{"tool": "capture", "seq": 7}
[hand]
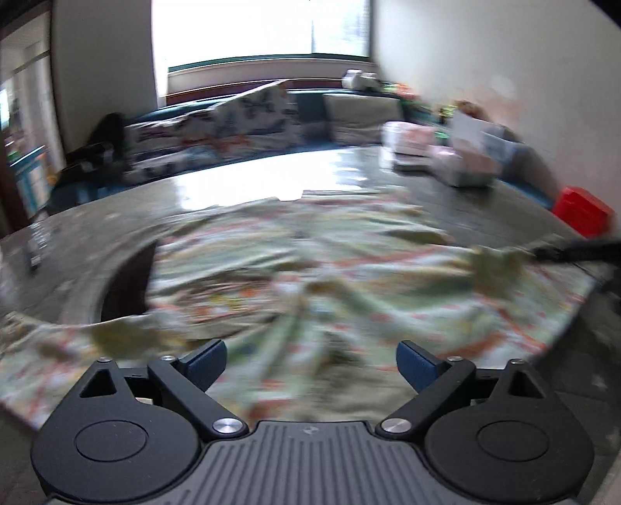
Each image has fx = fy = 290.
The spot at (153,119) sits 151.9 cm from the camera.
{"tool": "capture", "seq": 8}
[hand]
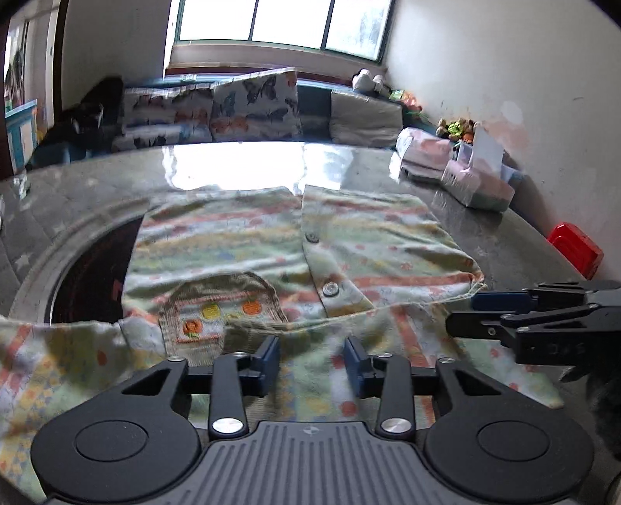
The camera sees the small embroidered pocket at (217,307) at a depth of 19.3 cm.
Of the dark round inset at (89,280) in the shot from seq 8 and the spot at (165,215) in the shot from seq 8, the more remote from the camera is the spot at (165,215) in the shot from seq 8.
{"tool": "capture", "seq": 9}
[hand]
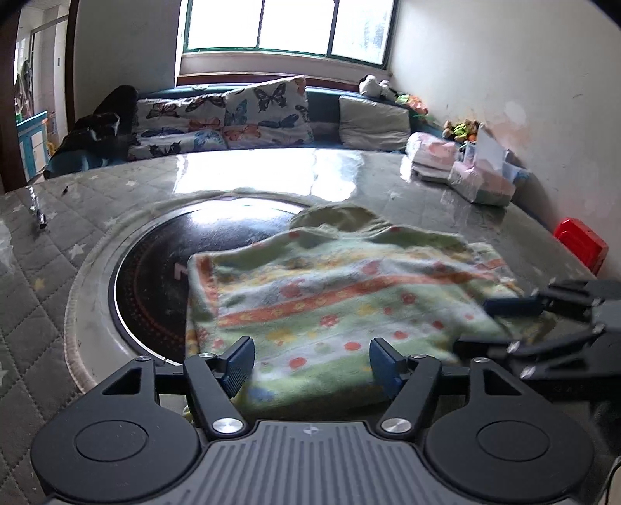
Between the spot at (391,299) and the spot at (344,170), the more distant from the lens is the spot at (344,170).
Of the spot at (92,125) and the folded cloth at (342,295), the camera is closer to the folded cloth at (342,295).
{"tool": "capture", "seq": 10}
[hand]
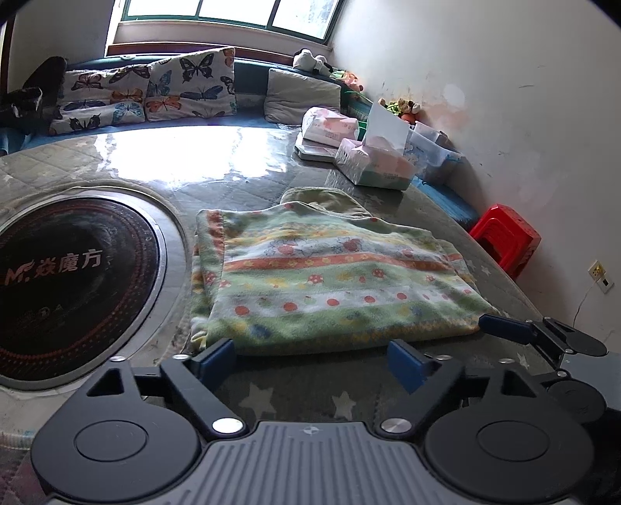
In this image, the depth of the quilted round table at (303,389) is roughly 19.1 cm.
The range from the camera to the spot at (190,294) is 21.6 cm.
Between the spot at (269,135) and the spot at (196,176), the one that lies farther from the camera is the spot at (269,135).
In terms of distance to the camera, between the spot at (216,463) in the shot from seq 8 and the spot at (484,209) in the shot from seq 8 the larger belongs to the spot at (484,209) in the shot from seq 8.
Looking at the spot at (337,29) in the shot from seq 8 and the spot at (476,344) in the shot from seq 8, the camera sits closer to the spot at (476,344) in the shot from seq 8.
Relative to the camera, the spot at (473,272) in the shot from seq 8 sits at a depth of 26.5 cm.
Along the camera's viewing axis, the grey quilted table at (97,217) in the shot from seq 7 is 39.2 cm out.
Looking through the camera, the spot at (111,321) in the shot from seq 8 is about 16.8 cm away.
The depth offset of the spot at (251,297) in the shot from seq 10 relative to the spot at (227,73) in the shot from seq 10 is -128.3 cm.
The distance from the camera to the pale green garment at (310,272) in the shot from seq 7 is 27.0 cm.
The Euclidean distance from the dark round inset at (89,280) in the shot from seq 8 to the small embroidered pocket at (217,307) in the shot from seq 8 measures 12.2 cm.
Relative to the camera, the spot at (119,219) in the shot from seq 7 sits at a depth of 38.0 cm.
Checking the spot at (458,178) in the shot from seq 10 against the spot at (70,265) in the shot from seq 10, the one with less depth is the spot at (70,265) in the shot from seq 10.
